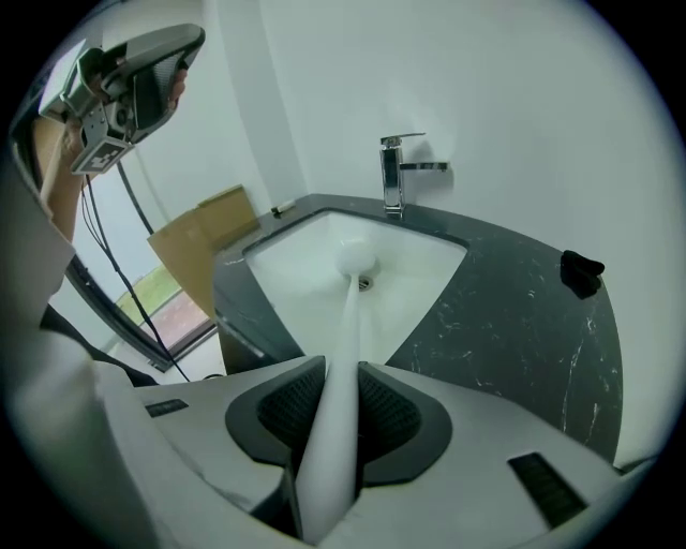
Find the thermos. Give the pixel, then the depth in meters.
I can't tell, because I don't see any thermos.
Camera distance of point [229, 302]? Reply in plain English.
Depth: 0.253 metres.
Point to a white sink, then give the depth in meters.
[429, 269], 0.330 metres
